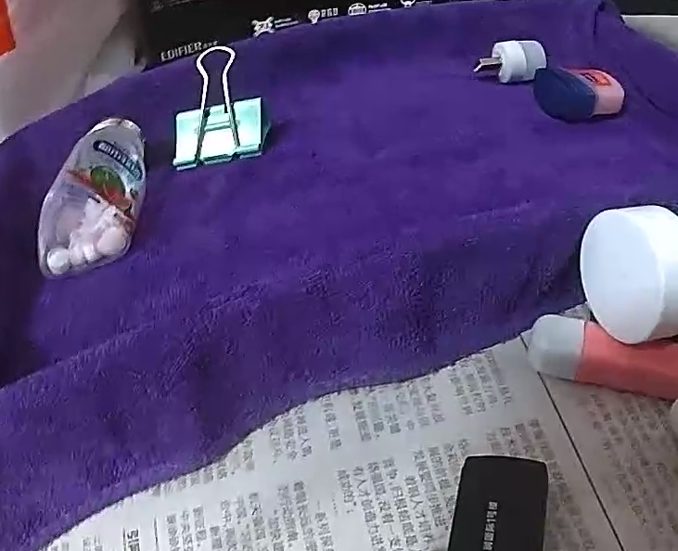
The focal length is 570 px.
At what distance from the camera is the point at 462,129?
24.6 cm

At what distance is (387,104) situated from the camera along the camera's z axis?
0.271m

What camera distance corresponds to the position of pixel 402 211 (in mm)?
204

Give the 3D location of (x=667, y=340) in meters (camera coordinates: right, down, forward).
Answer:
(0.088, 0.014, 0.136)

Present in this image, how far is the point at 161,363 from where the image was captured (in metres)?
0.133

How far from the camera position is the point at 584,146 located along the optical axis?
8.97 inches

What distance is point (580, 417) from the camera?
0.137m

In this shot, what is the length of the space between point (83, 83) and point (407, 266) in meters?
0.307

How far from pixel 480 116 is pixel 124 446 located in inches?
7.94

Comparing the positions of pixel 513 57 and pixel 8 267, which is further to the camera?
pixel 513 57

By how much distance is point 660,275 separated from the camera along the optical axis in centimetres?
11.7

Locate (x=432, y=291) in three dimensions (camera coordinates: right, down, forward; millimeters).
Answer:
(23, 4, 141)

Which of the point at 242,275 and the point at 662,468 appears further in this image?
the point at 242,275

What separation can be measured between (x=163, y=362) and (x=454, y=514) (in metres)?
0.077

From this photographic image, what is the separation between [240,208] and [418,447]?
4.87 inches

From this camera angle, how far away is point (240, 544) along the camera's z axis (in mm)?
128

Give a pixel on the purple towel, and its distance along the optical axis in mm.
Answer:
(344, 228), 202 mm

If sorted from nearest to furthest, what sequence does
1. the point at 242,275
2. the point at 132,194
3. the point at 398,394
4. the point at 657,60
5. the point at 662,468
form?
the point at 662,468, the point at 398,394, the point at 242,275, the point at 132,194, the point at 657,60

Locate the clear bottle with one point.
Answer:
(92, 200)
